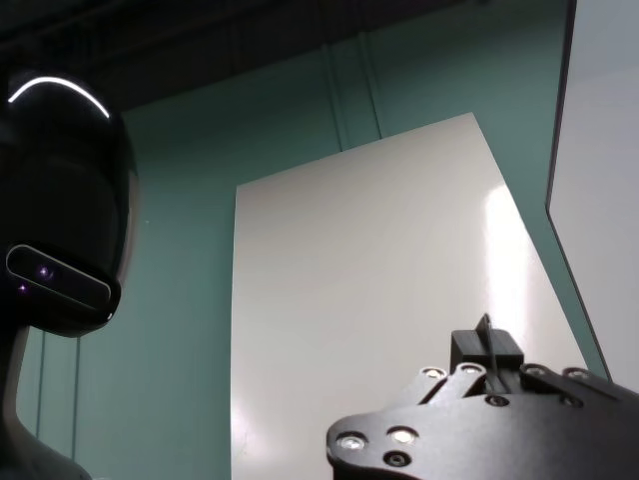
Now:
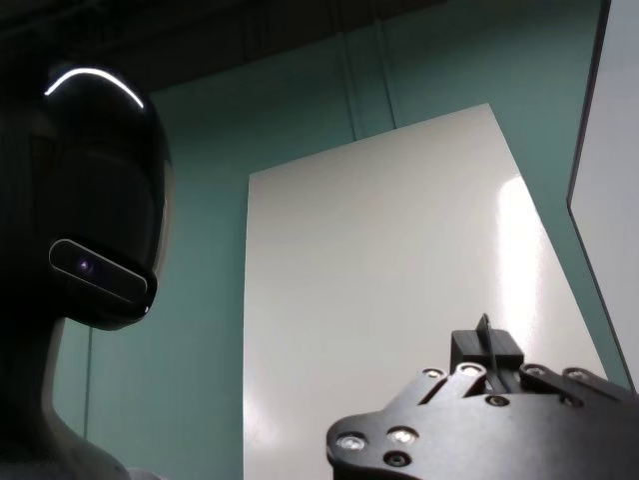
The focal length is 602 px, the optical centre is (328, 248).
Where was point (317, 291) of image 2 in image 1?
[304, 301]
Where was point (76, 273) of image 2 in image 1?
[35, 279]
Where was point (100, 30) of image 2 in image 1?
[87, 45]
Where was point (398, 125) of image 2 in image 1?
[384, 135]
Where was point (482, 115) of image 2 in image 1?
[466, 124]
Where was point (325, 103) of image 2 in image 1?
[312, 114]
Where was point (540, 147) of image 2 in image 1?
[524, 155]
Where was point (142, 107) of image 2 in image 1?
[105, 115]
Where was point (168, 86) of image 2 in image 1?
[155, 99]
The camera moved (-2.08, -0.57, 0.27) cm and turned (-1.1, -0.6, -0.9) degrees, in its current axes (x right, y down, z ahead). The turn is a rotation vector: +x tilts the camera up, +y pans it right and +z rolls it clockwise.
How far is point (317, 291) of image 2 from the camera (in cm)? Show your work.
In image 1: (304, 301)
Lens distortion: small
Without the rotation = (304, 301) rotated by (1.1, 0.6, 0.9) degrees = (310, 289)
Disparity in x = 310 - 317 = -7 px, too small to triangulate
Depth ≈ 166.0 cm
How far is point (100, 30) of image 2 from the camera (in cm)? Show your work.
In image 1: (87, 45)
Lens distortion: small
Without the rotation = (87, 45) rotated by (1.1, 0.6, 0.9) degrees = (96, 29)
Disparity in x = 96 - 100 = -4 px, too small to triangulate
Depth ≈ 262.5 cm
